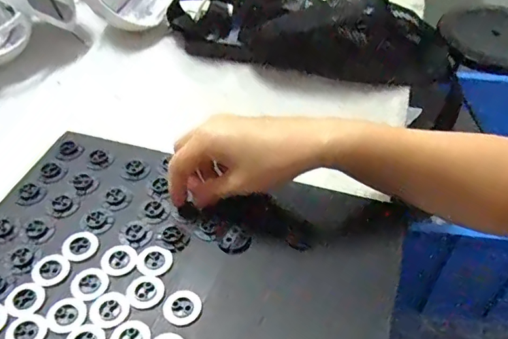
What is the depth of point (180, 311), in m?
0.36
